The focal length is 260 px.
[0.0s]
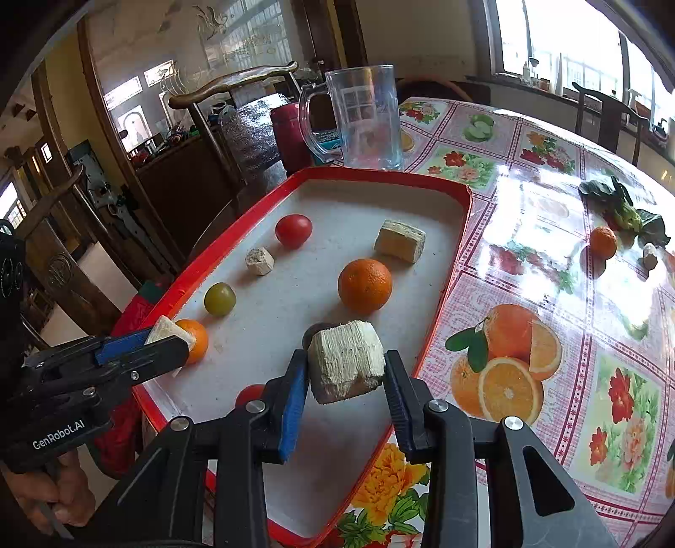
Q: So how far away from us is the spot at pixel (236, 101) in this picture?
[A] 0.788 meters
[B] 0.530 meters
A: B
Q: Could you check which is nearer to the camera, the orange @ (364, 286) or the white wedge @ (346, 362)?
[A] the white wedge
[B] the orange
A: A
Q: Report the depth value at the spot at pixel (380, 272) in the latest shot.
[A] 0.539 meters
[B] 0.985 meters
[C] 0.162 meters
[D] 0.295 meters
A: C
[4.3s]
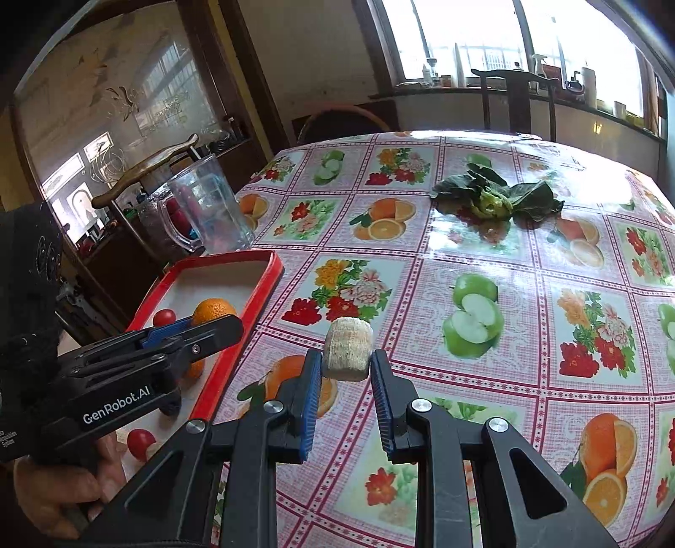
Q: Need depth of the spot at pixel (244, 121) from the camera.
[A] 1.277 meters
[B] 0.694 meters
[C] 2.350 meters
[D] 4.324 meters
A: A
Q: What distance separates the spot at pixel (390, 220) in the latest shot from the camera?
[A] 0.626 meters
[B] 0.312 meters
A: B
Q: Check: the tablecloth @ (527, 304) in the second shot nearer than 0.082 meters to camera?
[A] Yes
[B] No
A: B
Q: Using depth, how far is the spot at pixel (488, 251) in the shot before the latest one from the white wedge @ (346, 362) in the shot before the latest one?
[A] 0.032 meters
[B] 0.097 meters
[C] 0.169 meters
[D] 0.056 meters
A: C
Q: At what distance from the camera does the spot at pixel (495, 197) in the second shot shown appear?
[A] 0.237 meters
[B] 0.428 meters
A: A
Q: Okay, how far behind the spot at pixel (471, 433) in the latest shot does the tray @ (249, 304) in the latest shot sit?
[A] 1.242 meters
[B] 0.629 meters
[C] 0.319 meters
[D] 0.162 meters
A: D
